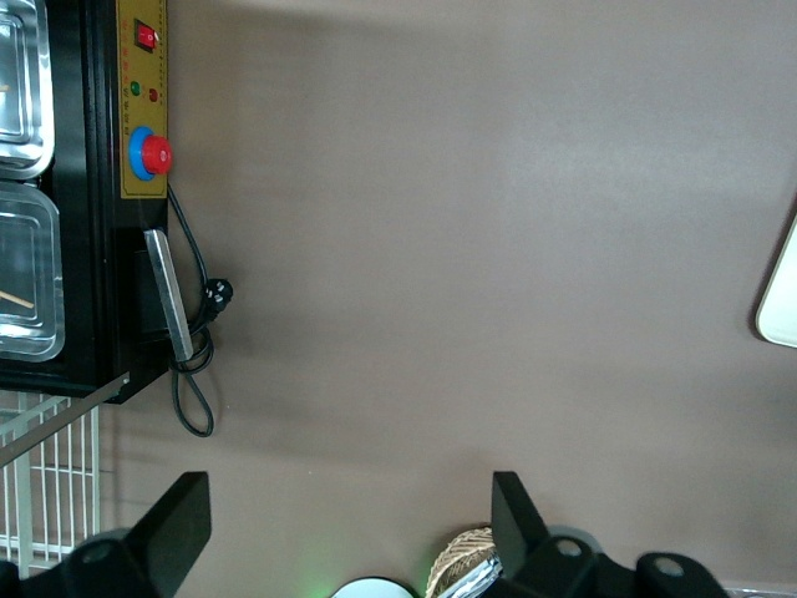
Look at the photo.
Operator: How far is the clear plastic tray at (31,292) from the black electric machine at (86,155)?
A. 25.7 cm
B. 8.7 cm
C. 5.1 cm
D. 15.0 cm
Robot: D
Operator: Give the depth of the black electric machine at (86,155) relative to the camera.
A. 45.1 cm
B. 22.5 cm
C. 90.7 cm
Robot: A
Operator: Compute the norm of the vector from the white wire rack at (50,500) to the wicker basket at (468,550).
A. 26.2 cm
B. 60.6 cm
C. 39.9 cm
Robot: B
